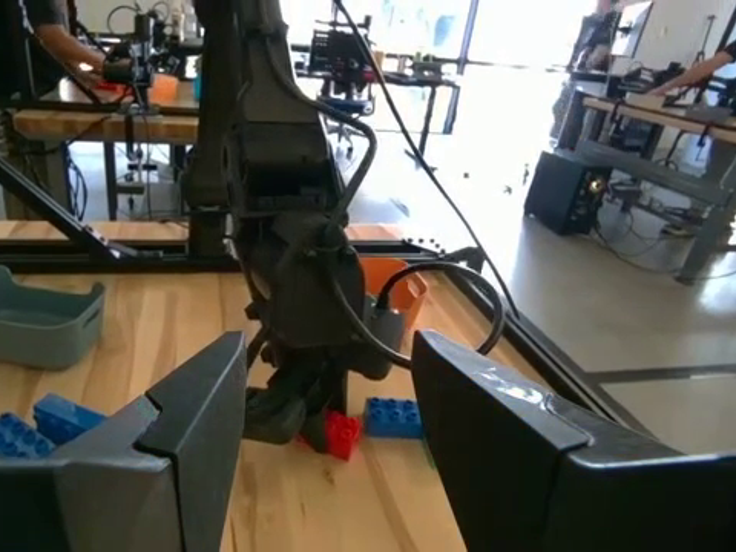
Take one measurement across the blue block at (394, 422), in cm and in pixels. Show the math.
Physical size ≈ 3.4 cm
Edges: (394, 399), (394, 437)
Size in pixels = 437 - 399 = 38 px
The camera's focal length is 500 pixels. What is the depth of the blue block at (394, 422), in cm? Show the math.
Distance = focal length × physical size / size in pixels = 500 × 3.4 / 38 = 44.7 cm
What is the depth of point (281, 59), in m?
0.371
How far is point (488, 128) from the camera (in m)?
4.343
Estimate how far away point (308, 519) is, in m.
0.377
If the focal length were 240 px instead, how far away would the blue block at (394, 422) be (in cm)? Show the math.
Distance = focal length × physical size / size in pixels = 240 × 3.4 / 38 = 21.5 cm
